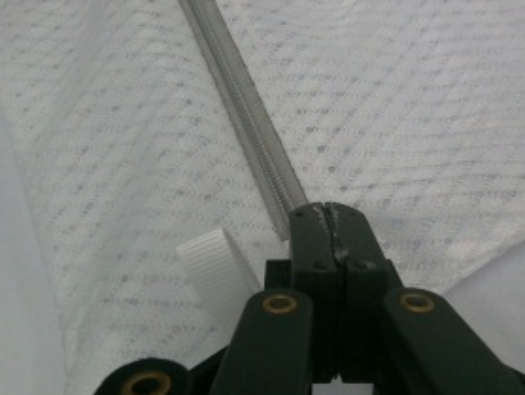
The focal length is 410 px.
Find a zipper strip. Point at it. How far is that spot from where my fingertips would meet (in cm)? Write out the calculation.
Where the fingertips would meet: pixel (332, 250), depth ≈ 11.2 cm
Zipper strip: pixel (270, 169), depth ≈ 12.5 cm
Ahead = object depth − fingertip depth = 12.5 − 11.2 = 1.3 cm
Right of the fingertips ≈ -1.8 cm
Down from the fingertips ≈ -2.4 cm
Straight-line distance = √(ahead² + right² + down²) = √(1.3² + (-1.8)² + (-2.4)²) = 3.3 cm
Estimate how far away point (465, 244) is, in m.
0.110
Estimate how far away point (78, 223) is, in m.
0.134
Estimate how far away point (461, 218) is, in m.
0.113
